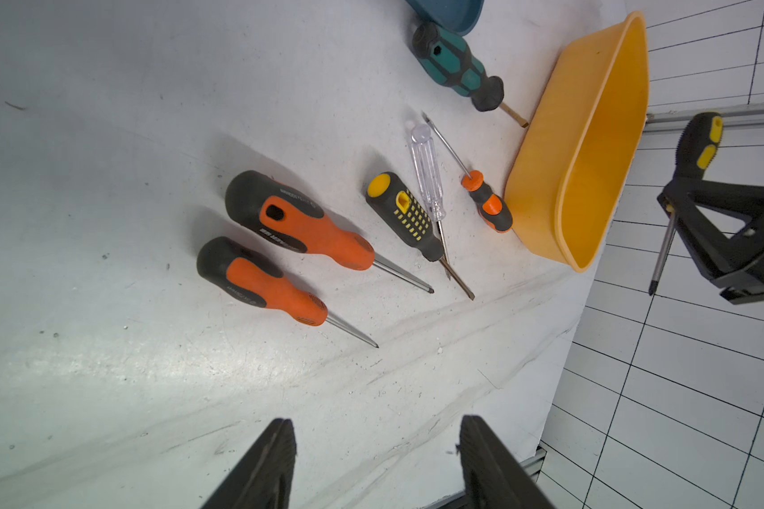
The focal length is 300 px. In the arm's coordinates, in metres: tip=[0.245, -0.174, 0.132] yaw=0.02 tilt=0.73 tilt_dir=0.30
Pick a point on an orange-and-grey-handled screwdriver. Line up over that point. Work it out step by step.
Orange-and-grey-handled screwdriver: pixel (230, 265)
Going straight down, the gripper lands at: (242, 304)
Error right in the image ≈ -0.010 m
Error up in the image ≈ 0.031 m
Image right, in the arm's axes = (cos(yaw), sin(yaw)) = (cos(0.02), sin(0.02)) = (1.000, 0.020)
Image up, in the arm's axes = (-sin(yaw), cos(yaw)) = (-0.020, 1.000)
Move = error right * image right + error up * image up = -0.010 * (1.000, 0.020) + 0.031 * (-0.020, 1.000) = (-0.011, 0.031) m
Target = tip + move = (0.245, -0.174) + (-0.011, 0.031) = (0.234, -0.143) m
Distance to move = sqrt((-0.011)^2 + 0.031^2) = 0.033 m
Lined up already (within 0.02 m)? 0.033 >= 0.02, so no
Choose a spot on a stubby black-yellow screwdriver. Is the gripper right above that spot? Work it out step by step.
Stubby black-yellow screwdriver: pixel (391, 198)
Going straight down, the gripper lands at: (242, 304)
Error right in the image ≈ 0.092 m
Error up in the image ≈ 0.054 m
Image right, in the arm's axes = (cos(yaw), sin(yaw)) = (cos(0.02), sin(0.02)) = (1.000, 0.020)
Image up, in the arm's axes = (-sin(yaw), cos(yaw)) = (-0.020, 1.000)
Move = error right * image right + error up * image up = 0.092 * (1.000, 0.020) + 0.054 * (-0.020, 1.000) = (0.091, 0.056) m
Target = tip + move = (0.245, -0.174) + (0.091, 0.056) = (0.336, -0.118) m
Distance to move = sqrt(0.091^2 + 0.056^2) = 0.107 m
Lined up (within 0.02 m)? 0.107 >= 0.02, so no
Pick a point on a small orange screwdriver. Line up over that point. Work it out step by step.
Small orange screwdriver: pixel (492, 208)
Going straight down, the gripper lands at: (242, 304)
Error right in the image ≈ 0.231 m
Error up in the image ≈ 0.036 m
Image right, in the arm's axes = (cos(yaw), sin(yaw)) = (cos(0.02), sin(0.02)) = (1.000, 0.020)
Image up, in the arm's axes = (-sin(yaw), cos(yaw)) = (-0.020, 1.000)
Move = error right * image right + error up * image up = 0.231 * (1.000, 0.020) + 0.036 * (-0.020, 1.000) = (0.230, 0.041) m
Target = tip + move = (0.245, -0.174) + (0.230, 0.041) = (0.475, -0.133) m
Distance to move = sqrt(0.230^2 + 0.041^2) = 0.234 m
Lined up already (within 0.02 m)? 0.234 >= 0.02, so no
